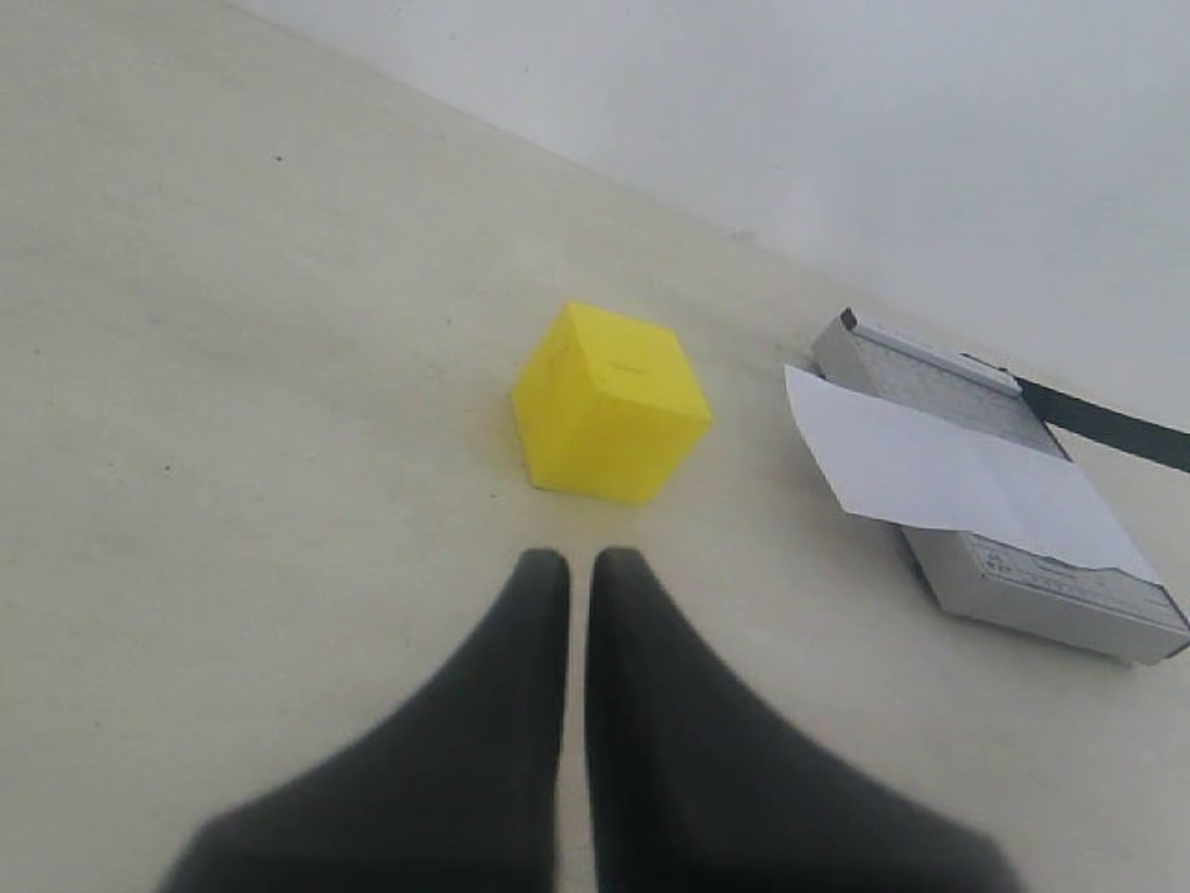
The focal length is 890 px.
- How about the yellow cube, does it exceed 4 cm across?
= Yes
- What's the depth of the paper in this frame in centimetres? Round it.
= 50
